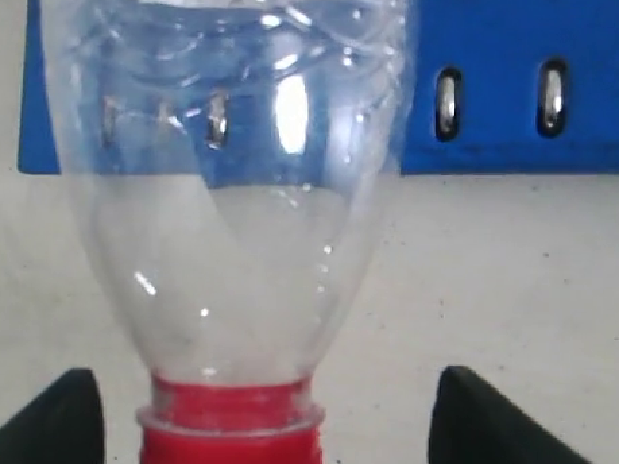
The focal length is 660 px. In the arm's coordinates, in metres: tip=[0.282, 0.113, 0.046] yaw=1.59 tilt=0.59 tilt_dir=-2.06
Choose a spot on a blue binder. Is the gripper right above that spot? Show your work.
Blue binder: pixel (602, 8)
Where the gripper would land: (263, 415)
Gap right in the image ≈ 0.048 m
Gap up in the image ≈ 0.074 m
Image right, in the arm's axes = (cos(yaw), sin(yaw)) = (cos(1.59), sin(1.59)) = (-0.019, 1.000)
Image up, in the arm's axes = (-sin(yaw), cos(yaw)) = (-1.000, -0.019)
Move = gap right × image right + gap up × image up = 0.048 × (-0.019, 1.000) + 0.074 × (-1.000, -0.019) = (-0.075, 0.047) m
Goal = tip + move = (0.282, 0.113) + (-0.075, 0.047) = (0.207, 0.160) m
Distance to move = √((-0.075)² + 0.047²) = 0.089 m
Lined up (within 0.02 m)? 0.089 ≥ 0.02, so no
